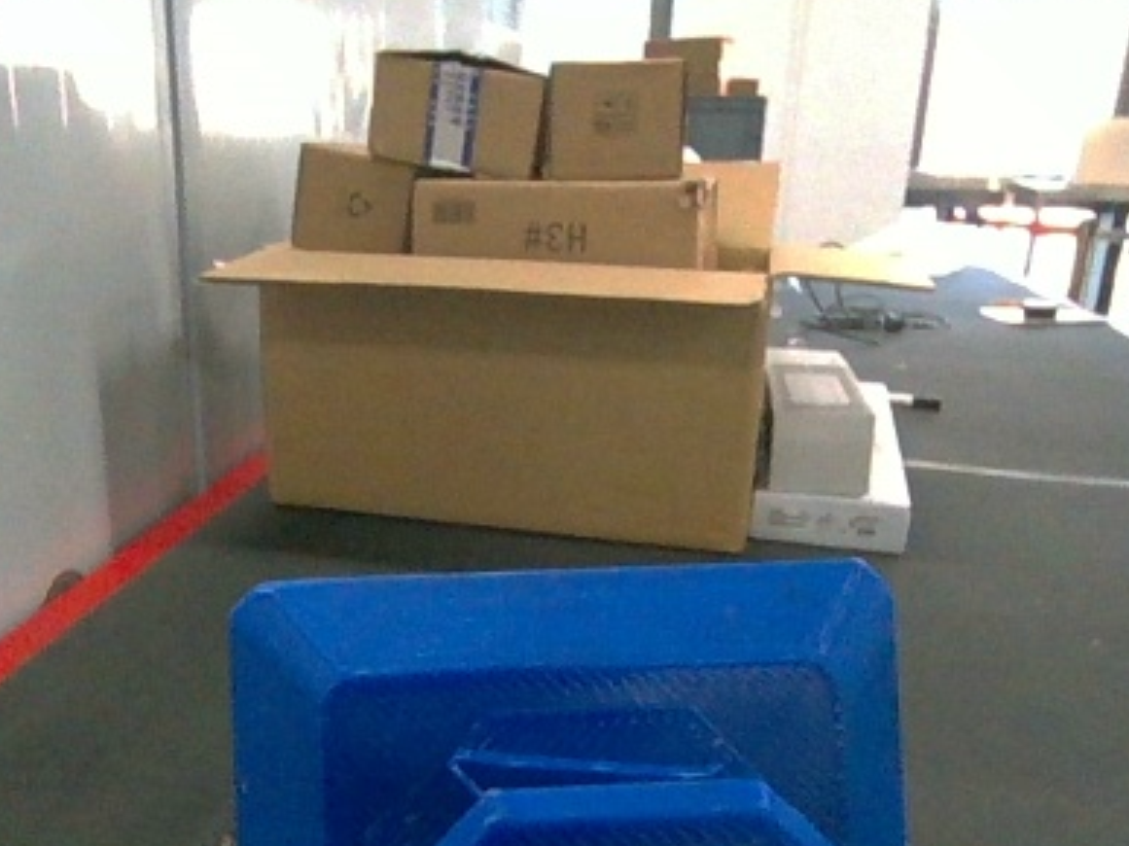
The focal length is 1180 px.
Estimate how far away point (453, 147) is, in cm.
108.2
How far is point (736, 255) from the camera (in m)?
1.219
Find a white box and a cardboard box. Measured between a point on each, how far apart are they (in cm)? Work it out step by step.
White box: pixel (821, 418), depth ~ 108.1 cm
Cardboard box: pixel (619, 226), depth ~ 103.2 cm
Gap across the image ~ 25.0 cm
Depth gap = 108.1 - 103.2 = 4.9 cm
Straight-line distance = sqrt(gap across the image**2 + depth gap**2) = sqrt(25.0**2 + 4.9**2) = 25.5 cm
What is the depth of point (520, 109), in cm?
106.5
